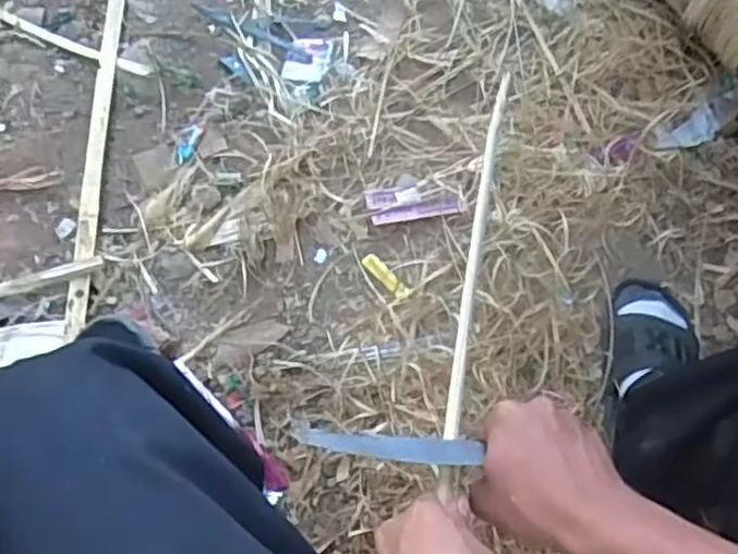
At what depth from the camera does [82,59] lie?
1.003 metres

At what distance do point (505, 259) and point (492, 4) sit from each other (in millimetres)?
405

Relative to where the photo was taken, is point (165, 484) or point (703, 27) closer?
point (165, 484)

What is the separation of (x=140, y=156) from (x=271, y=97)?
0.611 ft

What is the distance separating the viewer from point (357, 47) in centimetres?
101.9

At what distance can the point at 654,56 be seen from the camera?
3.233 feet

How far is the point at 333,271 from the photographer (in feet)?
2.974

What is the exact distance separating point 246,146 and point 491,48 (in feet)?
1.182

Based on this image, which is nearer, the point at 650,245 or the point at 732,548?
the point at 732,548

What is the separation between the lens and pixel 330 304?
2.914ft

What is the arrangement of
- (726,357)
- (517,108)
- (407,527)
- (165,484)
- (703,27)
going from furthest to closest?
1. (517,108)
2. (703,27)
3. (726,357)
4. (407,527)
5. (165,484)

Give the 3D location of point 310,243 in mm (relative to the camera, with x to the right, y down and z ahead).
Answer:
(-73, -41, 917)

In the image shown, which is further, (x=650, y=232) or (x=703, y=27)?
(x=650, y=232)

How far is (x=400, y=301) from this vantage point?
34.97 inches

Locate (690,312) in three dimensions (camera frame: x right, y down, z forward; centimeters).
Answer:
(38.1, 4.2, 87.8)

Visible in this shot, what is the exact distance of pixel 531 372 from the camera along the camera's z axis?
848mm

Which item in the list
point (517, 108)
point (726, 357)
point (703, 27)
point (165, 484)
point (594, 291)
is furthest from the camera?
point (517, 108)

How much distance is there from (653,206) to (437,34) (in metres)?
0.372

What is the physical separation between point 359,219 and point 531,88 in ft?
0.975

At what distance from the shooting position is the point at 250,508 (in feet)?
1.299

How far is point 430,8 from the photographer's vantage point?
3.431ft

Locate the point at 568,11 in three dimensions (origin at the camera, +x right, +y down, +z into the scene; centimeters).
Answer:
(27.7, -36.9, 103.0)

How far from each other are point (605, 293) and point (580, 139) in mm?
213
